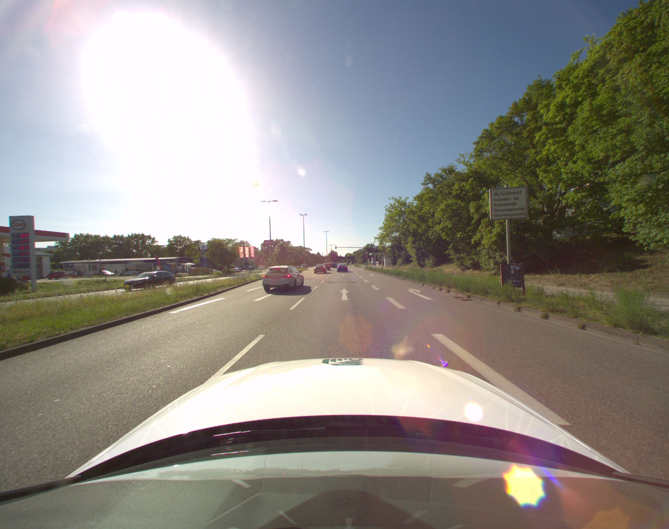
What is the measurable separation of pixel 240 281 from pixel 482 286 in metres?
16.5

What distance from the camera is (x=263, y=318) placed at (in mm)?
7004

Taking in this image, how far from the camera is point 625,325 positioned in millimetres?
4911

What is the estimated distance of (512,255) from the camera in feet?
47.4

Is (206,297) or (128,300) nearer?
(128,300)

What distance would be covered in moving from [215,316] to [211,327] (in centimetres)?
131

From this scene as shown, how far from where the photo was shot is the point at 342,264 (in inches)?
1733

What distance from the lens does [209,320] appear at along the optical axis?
21.9ft

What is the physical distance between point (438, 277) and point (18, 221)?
33.7 metres

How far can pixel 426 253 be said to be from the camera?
32603 millimetres

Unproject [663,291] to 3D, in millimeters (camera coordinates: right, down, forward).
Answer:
(10077, 865, 7766)

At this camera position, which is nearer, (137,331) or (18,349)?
(18,349)

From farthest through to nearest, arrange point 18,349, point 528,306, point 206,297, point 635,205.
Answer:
point 206,297, point 635,205, point 528,306, point 18,349

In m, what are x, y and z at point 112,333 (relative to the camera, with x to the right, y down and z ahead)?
(-5.04, 1.55, 5.57)

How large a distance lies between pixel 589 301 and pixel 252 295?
12.4 metres

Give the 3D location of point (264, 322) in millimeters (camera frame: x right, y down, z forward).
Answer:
(-1951, 1539, 6580)

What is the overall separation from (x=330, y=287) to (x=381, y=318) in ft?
31.4

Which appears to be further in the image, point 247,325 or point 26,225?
point 26,225

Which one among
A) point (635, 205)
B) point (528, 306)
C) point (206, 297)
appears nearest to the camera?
point (528, 306)

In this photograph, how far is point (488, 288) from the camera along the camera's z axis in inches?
388

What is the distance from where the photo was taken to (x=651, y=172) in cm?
759

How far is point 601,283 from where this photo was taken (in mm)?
9753

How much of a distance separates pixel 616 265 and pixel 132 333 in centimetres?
1729
